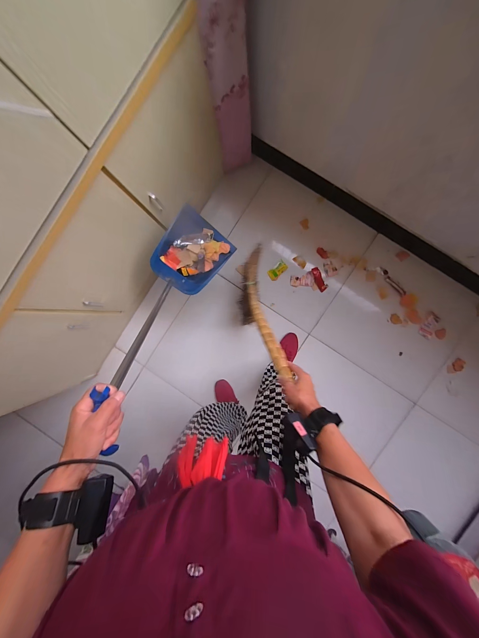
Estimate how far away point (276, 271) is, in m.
1.18
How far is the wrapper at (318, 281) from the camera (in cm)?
118.4
